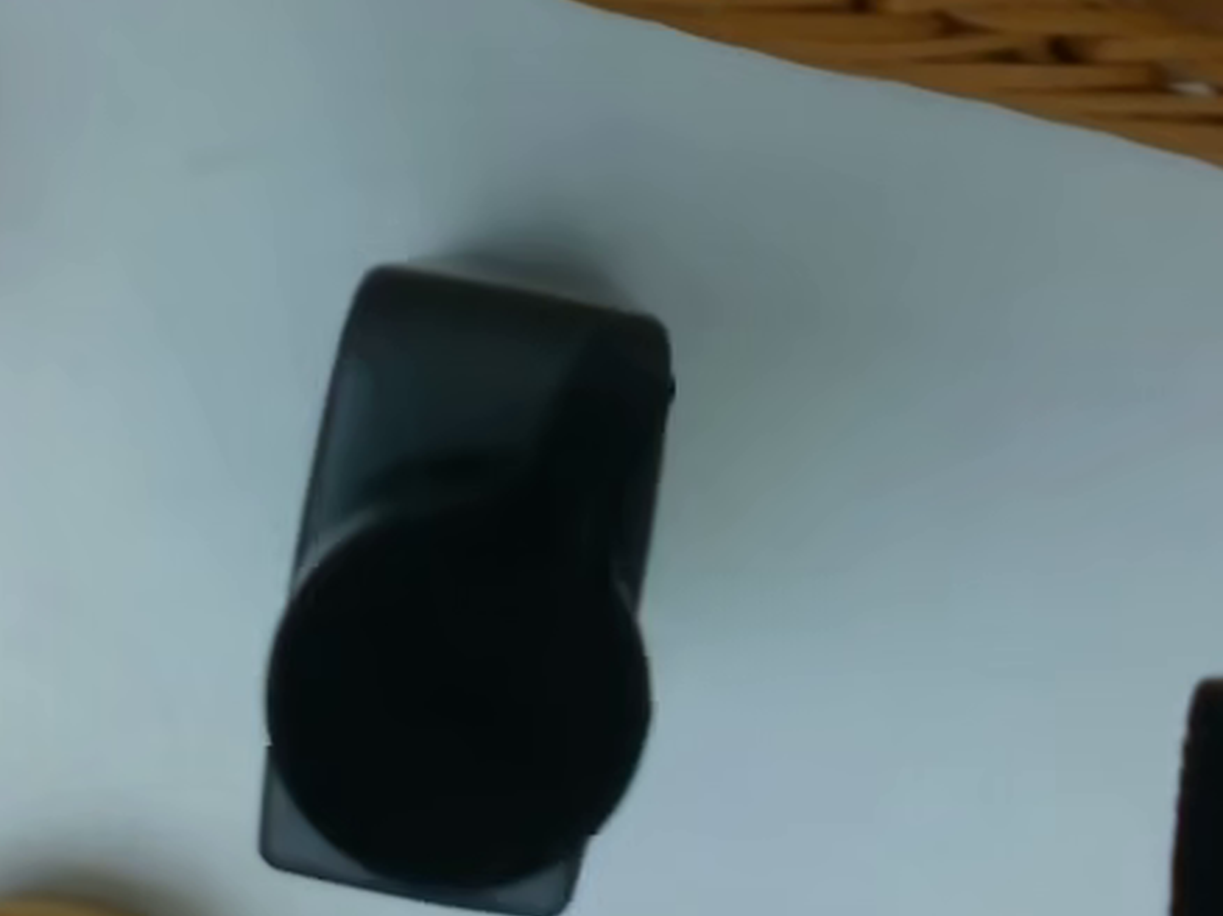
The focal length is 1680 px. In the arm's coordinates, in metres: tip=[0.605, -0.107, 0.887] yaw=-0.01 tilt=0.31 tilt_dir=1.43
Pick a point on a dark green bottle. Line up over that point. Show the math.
Dark green bottle: pixel (464, 599)
Going straight down, the gripper lands at: (539, 700)
Error right in the picture: about -0.006 m
Error up in the picture: about 0.008 m
Picture right, in the arm's axes = (cos(yaw), sin(yaw)) = (cos(-0.01), sin(-0.01)) = (1.000, -0.010)
Picture up, in the arm's axes = (-sin(yaw), cos(yaw)) = (0.010, 1.000)
Move = error right * picture right + error up * picture up = -0.006 * (1.000, -0.010) + 0.008 * (0.010, 1.000) = (-0.006, 0.008) m
Goal = tip + move = (0.605, -0.107) + (-0.006, 0.008) = (0.599, -0.099) m
Length of the move = sqrt((-0.006)^2 + 0.008^2) = 0.010 m
Lined up before moving (within 0.02 m)? 0.010 < 0.02, so yes
